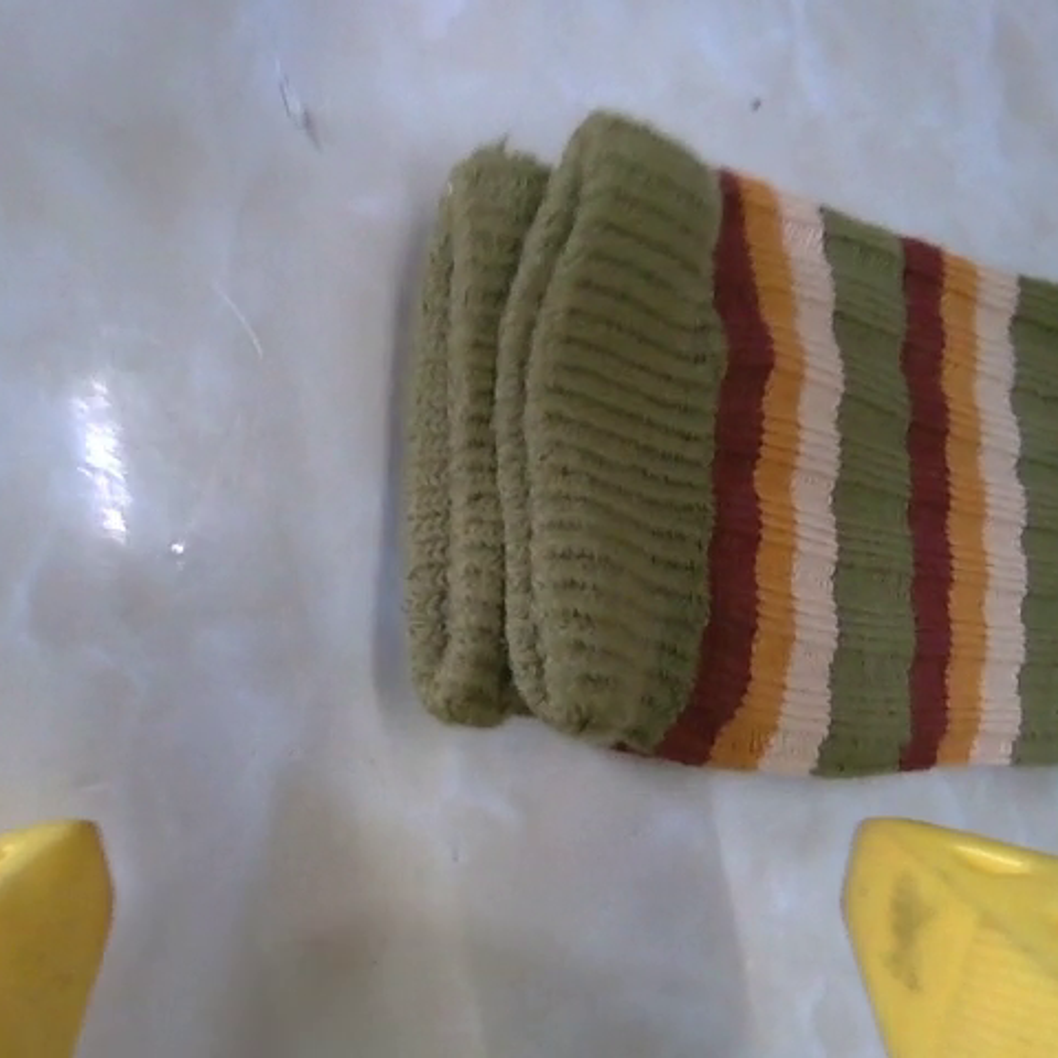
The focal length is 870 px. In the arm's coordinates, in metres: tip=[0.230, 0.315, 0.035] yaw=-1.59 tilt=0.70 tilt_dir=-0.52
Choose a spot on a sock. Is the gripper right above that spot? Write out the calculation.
Sock: pixel (838, 479)
Where the gripper would land: (407, 828)
Offset right in the image ≈ 0.068 m
Offset up in the image ≈ 0.051 m
Image right, in the arm's axes = (cos(yaw), sin(yaw)) = (cos(-1.59), sin(-1.59)) = (-0.019, -1.000)
Image up, in the arm's axes = (-sin(yaw), cos(yaw)) = (1.000, -0.019)
Move = offset right × image right + offset up × image up = 0.068 × (-0.019, -1.000) + 0.051 × (1.000, -0.019) = (0.050, -0.069) m
New position = tip + move = (0.230, 0.315) + (0.050, -0.069) = (0.280, 0.246) m
Length of the move = √(0.050² + (-0.069)²) = 0.085 m
Lined up (within 0.02 m)? 0.085 ≥ 0.02, so no
